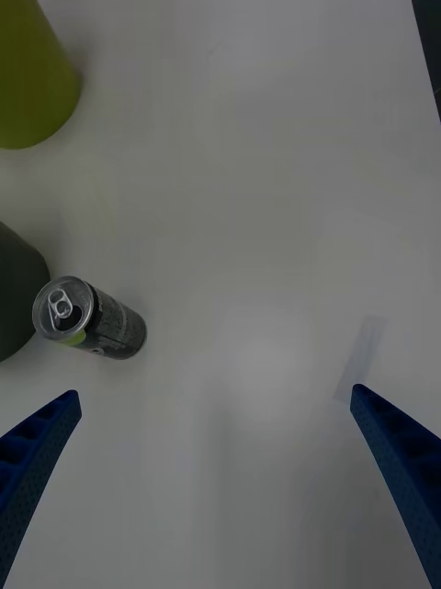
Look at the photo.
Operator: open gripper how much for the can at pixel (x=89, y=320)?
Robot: 0.050 m
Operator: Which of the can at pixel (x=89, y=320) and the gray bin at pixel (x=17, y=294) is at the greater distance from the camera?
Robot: The gray bin
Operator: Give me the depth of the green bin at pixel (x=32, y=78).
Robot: 0.413 m
